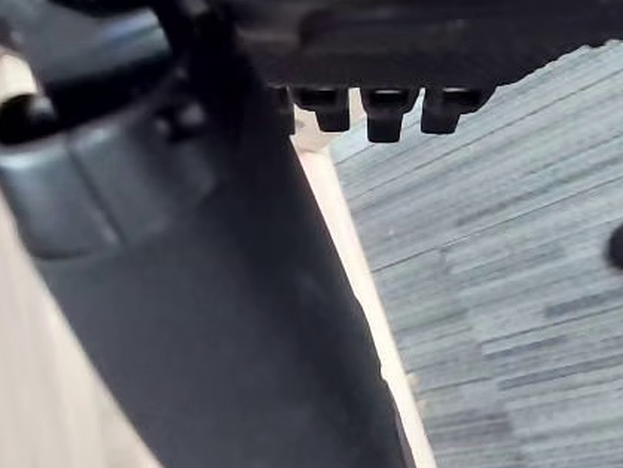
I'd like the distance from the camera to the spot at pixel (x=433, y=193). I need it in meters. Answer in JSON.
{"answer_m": 0.636}
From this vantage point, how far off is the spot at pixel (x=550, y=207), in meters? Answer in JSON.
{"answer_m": 0.552}
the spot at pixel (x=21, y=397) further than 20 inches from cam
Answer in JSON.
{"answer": false}
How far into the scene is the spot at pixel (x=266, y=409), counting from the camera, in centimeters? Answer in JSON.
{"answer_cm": 6.5}
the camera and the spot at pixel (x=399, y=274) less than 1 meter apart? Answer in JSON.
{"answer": true}
